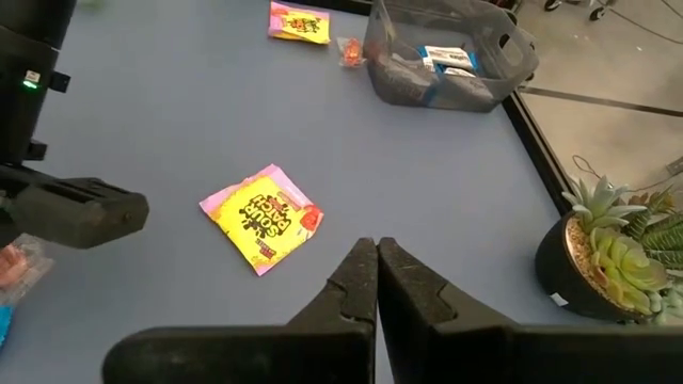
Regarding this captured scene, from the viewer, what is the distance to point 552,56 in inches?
102.44

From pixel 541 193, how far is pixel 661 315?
0.541ft

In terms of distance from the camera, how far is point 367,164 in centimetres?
35.8

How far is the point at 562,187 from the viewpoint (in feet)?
1.32

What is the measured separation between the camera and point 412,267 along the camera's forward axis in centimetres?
8.4

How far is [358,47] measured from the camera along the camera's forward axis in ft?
1.49

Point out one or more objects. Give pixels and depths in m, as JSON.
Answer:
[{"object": "yellow Sour Patch packet", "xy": [265, 217], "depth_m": 0.287}]

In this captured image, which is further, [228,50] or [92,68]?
[228,50]

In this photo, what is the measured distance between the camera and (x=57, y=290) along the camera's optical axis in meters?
0.22

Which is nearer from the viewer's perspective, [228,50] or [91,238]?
[91,238]

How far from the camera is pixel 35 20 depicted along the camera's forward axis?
0.16 meters

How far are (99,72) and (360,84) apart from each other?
0.899 ft

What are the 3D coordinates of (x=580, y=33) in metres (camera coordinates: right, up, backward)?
(2.065, 1.403, -2.986)

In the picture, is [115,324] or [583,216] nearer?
[115,324]

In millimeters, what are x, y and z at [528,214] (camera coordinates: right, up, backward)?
(206, -23, -382)

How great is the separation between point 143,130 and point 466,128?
0.36m

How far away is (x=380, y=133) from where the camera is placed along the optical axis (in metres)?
0.39

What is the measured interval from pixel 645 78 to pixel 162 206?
3779mm
